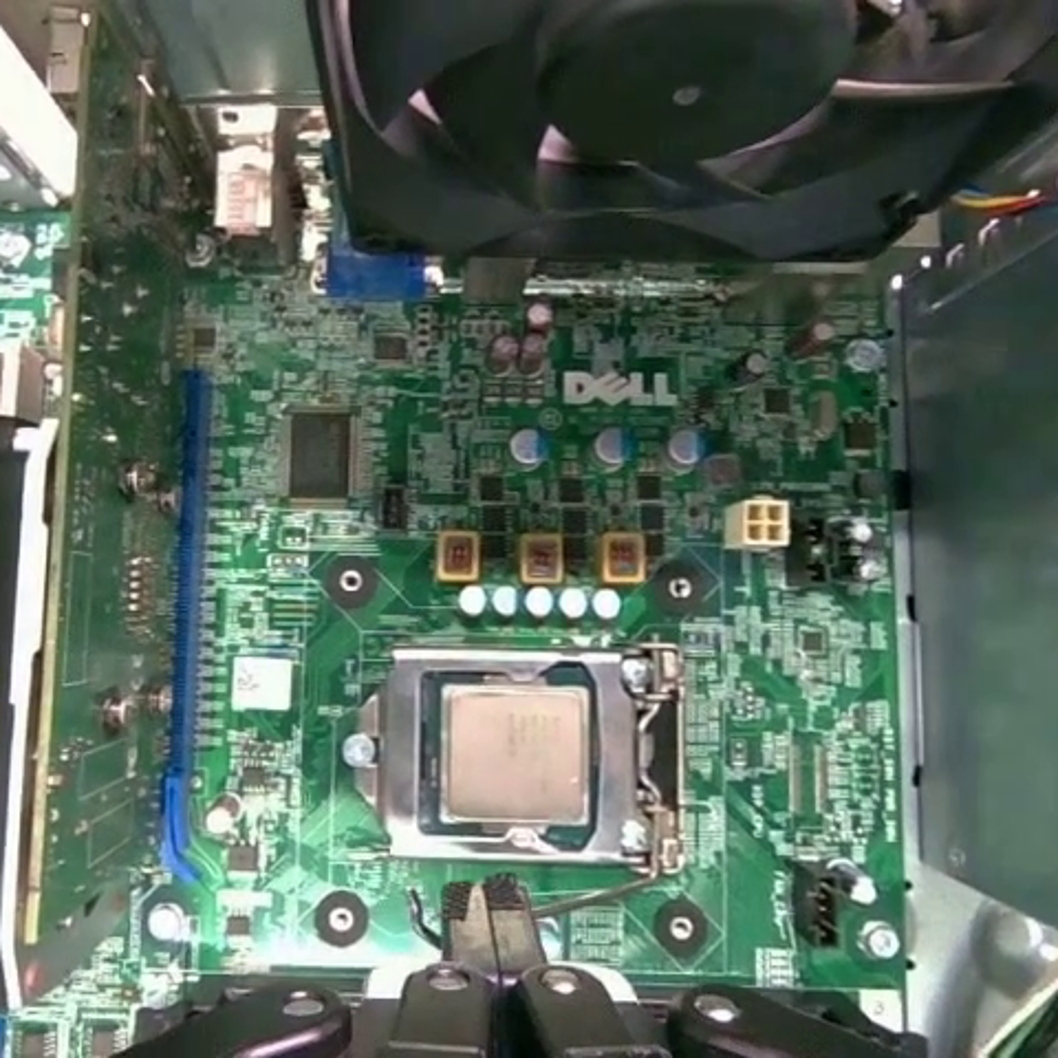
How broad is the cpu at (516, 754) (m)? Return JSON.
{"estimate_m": 0.032}
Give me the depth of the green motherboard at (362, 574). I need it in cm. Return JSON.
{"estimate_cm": 20.1}
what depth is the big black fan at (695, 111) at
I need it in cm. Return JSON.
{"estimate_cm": 11.3}
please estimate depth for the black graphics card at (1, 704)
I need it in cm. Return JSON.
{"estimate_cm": 12.9}
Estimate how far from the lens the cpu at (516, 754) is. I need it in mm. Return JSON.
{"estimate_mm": 190}
